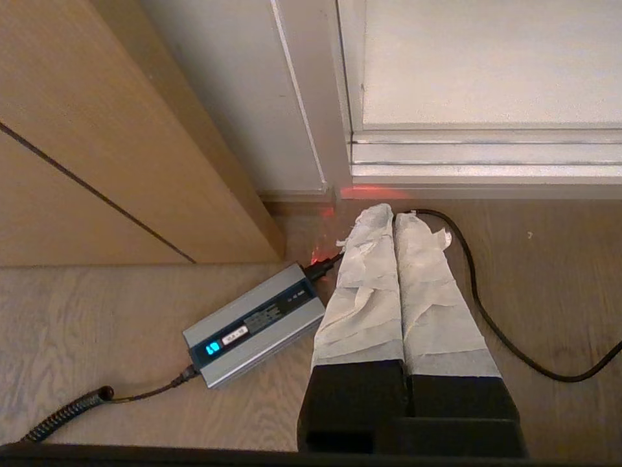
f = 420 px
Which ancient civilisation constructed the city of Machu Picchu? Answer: Machu Picchu was constructed by the Inca civilisation.
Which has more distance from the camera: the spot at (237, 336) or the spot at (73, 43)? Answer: the spot at (237, 336)
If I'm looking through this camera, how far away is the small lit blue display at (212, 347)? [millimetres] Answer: about 680 mm
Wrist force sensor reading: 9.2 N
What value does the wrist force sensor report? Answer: 9.2 N
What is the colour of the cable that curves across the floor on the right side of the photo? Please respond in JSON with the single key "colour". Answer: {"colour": "black"}
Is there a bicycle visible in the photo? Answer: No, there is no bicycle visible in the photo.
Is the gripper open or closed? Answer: Closed, or nearly so
